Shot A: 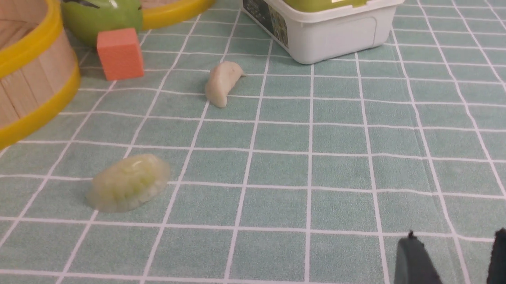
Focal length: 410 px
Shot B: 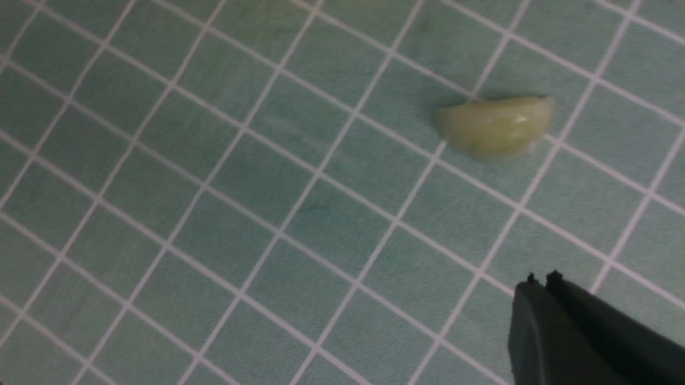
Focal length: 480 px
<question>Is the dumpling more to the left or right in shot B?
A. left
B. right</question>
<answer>B.</answer>
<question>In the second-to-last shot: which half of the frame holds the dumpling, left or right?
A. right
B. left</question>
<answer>B.</answer>
